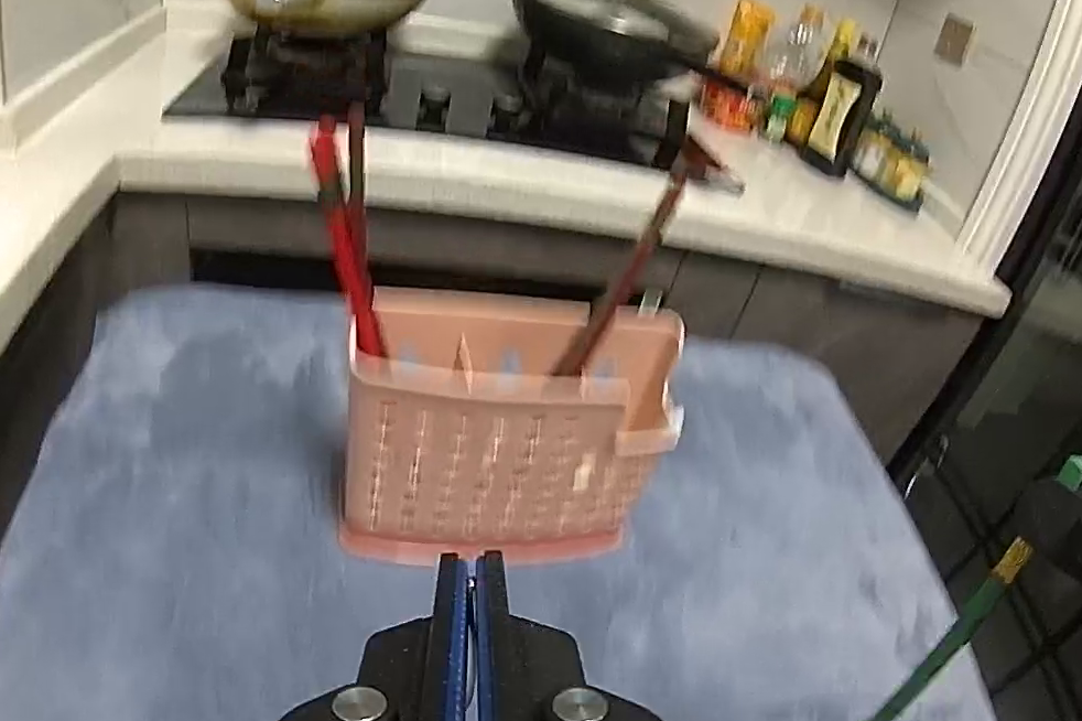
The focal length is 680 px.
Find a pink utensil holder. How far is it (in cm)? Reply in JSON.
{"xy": [472, 452], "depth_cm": 34.7}
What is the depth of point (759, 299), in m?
0.852
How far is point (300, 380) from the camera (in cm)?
49.9
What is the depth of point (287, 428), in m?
0.462
